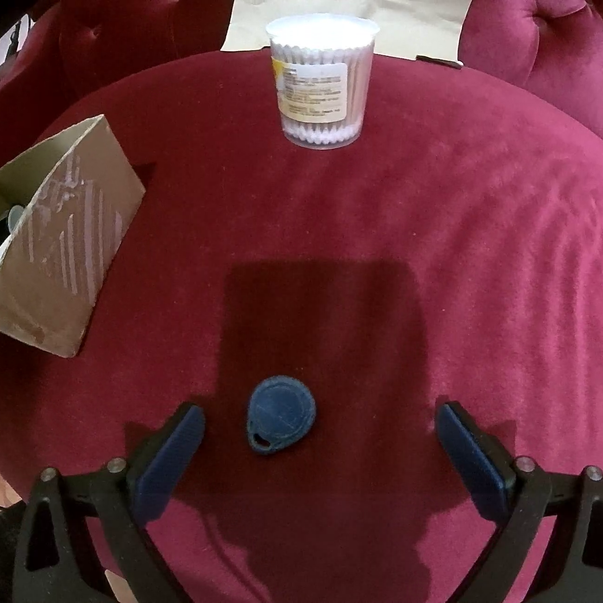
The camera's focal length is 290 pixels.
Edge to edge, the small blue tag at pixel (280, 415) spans 2.7 cm.
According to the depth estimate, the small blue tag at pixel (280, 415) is 10.6 cm from the camera.
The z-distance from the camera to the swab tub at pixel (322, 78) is 10.5 cm.
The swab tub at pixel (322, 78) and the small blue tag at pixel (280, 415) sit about 16.0 cm from each other.
